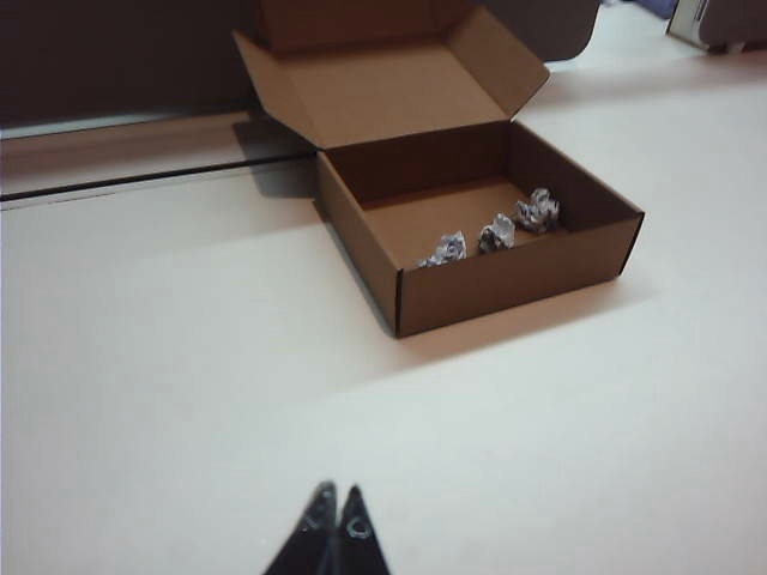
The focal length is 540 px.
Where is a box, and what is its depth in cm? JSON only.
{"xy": [403, 90], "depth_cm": 56.1}
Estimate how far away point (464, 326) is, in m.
0.411
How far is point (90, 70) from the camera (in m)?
0.593
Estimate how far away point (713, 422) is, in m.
0.351
